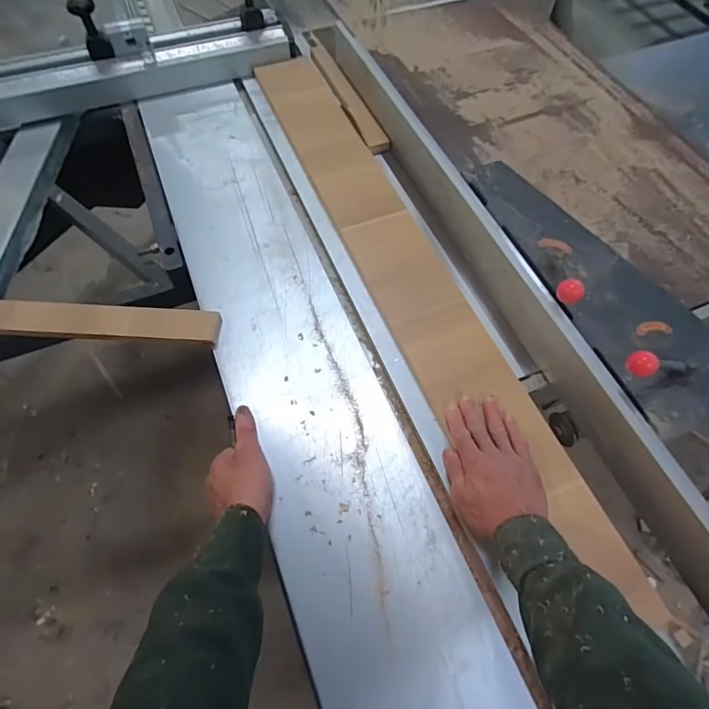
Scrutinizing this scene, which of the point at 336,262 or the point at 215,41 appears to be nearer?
the point at 336,262

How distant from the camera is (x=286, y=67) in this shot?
3.167ft

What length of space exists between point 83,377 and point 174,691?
149.7cm

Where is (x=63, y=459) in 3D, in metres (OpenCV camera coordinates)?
(-0.980, 0.353, 1.425)

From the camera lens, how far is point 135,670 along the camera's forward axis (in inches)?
12.87

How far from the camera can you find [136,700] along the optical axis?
0.310m

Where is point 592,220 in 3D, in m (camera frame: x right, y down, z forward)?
(0.430, -0.242, 0.764)

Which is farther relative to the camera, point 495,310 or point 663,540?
point 495,310

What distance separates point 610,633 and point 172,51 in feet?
3.838

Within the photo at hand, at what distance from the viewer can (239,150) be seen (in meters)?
0.844

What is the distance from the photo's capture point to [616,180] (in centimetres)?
82.3

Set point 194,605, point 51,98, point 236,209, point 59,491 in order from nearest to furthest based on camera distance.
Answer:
point 194,605 < point 236,209 < point 51,98 < point 59,491

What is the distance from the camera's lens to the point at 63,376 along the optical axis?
5.012 feet

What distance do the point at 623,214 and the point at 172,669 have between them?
3.077 ft

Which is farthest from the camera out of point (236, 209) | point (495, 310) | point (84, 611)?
point (84, 611)

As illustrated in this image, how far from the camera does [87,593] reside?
1.270 m

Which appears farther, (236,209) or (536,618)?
(236,209)

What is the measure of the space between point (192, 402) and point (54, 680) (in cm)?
83.6

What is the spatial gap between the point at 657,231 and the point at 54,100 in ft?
4.040

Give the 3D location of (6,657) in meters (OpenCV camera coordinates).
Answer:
(-0.961, 0.838, 1.171)

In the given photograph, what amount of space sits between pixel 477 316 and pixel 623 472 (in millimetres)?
281

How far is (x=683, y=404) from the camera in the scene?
0.557m

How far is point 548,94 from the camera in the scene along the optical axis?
951 mm
